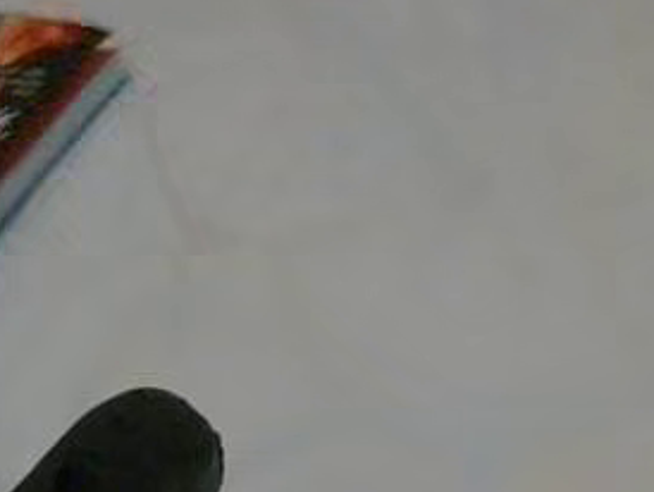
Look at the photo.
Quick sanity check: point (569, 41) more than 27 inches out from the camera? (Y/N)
N
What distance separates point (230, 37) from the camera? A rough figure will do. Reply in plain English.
Along the camera's viewing axis, point (230, 37) is 18 inches out.
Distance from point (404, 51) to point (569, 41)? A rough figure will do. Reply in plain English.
Between point (569, 41) and point (404, 51), the distance is 3 inches.
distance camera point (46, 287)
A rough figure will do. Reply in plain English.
The distance from the camera to point (46, 287) comes out to 14 inches.
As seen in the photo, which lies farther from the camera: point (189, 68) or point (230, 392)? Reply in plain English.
Of point (189, 68) and point (230, 392), the more distant from the viewpoint is point (189, 68).
